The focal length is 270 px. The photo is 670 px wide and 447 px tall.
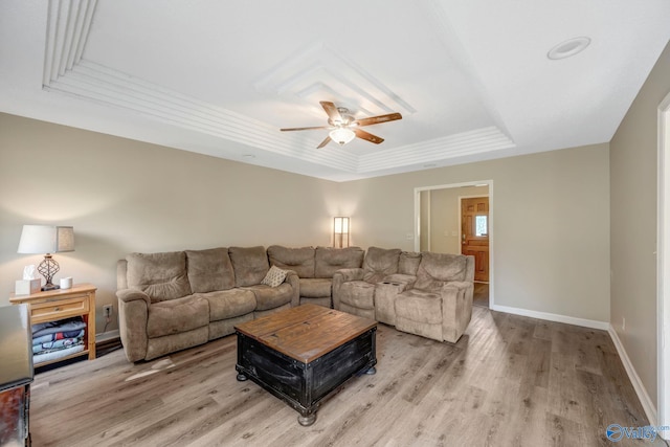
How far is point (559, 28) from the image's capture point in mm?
1592

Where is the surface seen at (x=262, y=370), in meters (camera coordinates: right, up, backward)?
(-0.60, -1.22, -2.23)

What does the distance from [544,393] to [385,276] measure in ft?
7.52

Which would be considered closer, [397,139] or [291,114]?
[291,114]

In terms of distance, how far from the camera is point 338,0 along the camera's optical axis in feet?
5.44

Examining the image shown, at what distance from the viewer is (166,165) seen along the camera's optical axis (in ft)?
12.2

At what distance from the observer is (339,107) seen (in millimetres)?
2994

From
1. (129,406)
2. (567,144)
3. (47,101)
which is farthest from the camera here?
(567,144)

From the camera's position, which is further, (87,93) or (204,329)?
(204,329)

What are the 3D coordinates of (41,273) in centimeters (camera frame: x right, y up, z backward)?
(-307, -52, -280)

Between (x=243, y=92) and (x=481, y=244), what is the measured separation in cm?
604

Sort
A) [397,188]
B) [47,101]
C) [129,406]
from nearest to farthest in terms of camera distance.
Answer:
[129,406]
[47,101]
[397,188]

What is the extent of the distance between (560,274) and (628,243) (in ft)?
4.62

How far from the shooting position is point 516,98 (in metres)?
2.40

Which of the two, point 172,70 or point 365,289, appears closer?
point 172,70

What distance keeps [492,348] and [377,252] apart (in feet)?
6.93

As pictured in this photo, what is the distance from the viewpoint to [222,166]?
4293 mm

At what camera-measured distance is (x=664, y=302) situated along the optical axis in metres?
1.74

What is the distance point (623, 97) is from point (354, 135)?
2.41 meters

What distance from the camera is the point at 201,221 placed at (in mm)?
4043

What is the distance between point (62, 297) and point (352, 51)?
11.5 ft

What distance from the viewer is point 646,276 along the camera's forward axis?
6.82 ft

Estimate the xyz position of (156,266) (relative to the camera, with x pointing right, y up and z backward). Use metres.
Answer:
(-2.16, -0.52, -3.24)
